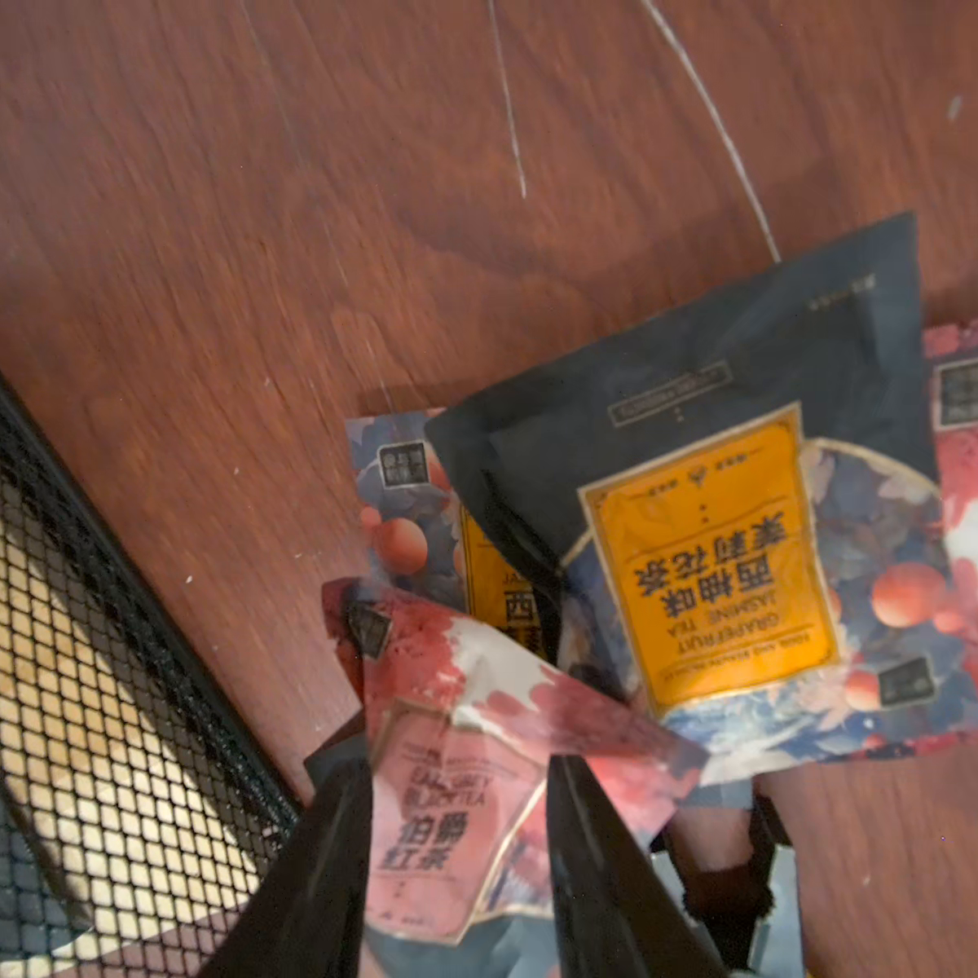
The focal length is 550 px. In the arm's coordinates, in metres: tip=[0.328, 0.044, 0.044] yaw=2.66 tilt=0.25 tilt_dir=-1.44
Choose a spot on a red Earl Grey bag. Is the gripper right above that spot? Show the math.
Red Earl Grey bag: at (444, 812)
Where the gripper would land: (473, 796)
Offset right in the image ~ -0.005 m
Offset up in the image ~ -0.004 m
Image right, in the arm's axes = (cos(yaw), sin(yaw)) = (cos(2.66), sin(2.66)) = (-0.886, 0.463)
Image up, in the arm's axes = (-sin(yaw), cos(yaw)) = (-0.463, -0.886)
Move = offset right * image right + offset up * image up = -0.005 * (-0.886, 0.463) + (-0.004) * (-0.463, -0.886) = (0.006, 0.001) m
Target = tip + move = (0.328, 0.044) + (0.006, 0.001) = (0.334, 0.045) m
Length of the move = sqrt(0.006**2 + 0.001**2) = 0.006 m
Lined up (within 0.02 m)? 0.006 < 0.02, so yes
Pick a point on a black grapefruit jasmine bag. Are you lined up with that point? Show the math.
Black grapefruit jasmine bag: at (715, 550)
Where the gripper would land: (473, 796)
Offset right in the image ~ 0.040 m
Offset up in the image ~ 0.039 m
Image right, in the arm's axes = (cos(yaw), sin(yaw)) = (cos(2.66), sin(2.66)) = (-0.886, 0.463)
Image up, in the arm's axes = (-sin(yaw), cos(yaw)) = (-0.463, -0.886)
Move = offset right * image right + offset up * image up = 0.040 * (-0.886, 0.463) + 0.039 * (-0.463, -0.886) = (-0.053, -0.016) m
Target = tip + move = (0.328, 0.044) + (-0.053, -0.016) = (0.275, 0.028) m
Length of the move = sqrt((-0.053)**2 + (-0.016)**2) = 0.055 m
Lined up (within 0.02 m)? 0.055 >= 0.02, so no
